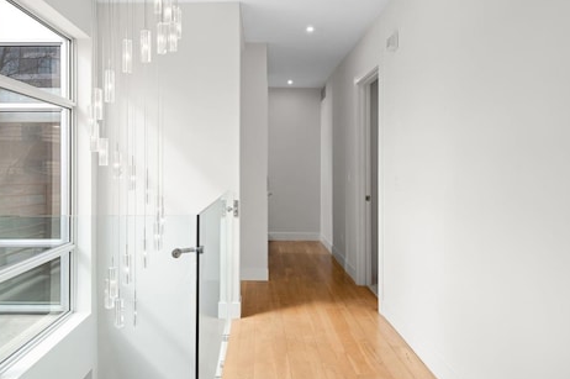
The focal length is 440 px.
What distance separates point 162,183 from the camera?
362cm

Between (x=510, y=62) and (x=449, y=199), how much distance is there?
86cm

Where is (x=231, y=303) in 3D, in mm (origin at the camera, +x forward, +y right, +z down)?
(3591, -445, 927)

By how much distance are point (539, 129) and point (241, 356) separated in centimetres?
225

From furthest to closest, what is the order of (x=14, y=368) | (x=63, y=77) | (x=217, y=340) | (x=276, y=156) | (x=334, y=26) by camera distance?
(x=276, y=156), (x=334, y=26), (x=63, y=77), (x=217, y=340), (x=14, y=368)

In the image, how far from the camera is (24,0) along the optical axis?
2.58 meters

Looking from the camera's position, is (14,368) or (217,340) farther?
(217,340)

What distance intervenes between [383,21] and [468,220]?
2177 mm

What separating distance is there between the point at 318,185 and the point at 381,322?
157 inches

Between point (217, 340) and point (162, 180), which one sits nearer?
point (217, 340)

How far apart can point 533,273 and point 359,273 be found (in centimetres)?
317

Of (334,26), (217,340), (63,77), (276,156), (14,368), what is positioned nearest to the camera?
(14,368)

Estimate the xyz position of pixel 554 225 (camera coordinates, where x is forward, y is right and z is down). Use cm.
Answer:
(168, 99, 13)

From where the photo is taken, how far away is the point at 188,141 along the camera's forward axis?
3629 mm

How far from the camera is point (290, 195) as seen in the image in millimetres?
7435

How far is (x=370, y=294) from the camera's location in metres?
4.54

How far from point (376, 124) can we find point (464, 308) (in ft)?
9.09

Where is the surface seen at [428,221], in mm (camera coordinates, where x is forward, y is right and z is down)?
(2853, 909, 200)

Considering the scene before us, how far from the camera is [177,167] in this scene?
3.63 meters

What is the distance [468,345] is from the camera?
2351 mm

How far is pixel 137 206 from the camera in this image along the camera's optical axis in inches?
143

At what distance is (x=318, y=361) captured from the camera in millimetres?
2940

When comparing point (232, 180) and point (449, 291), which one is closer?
point (449, 291)
